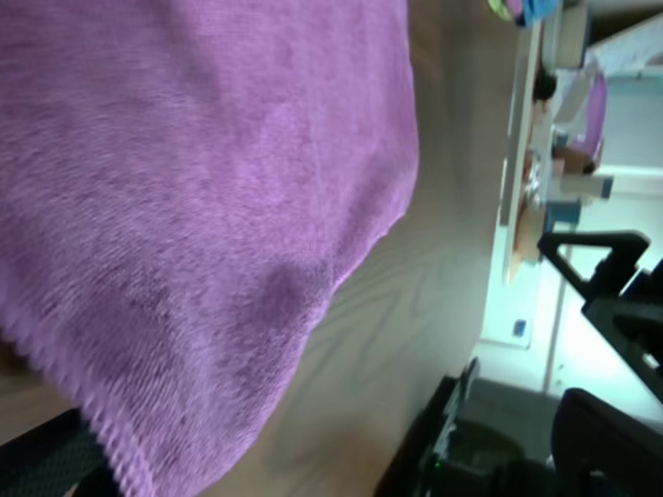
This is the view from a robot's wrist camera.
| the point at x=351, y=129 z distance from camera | 0.245 m |
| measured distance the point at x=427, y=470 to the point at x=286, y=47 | 0.451 m |
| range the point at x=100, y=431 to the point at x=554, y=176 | 1.647 m |
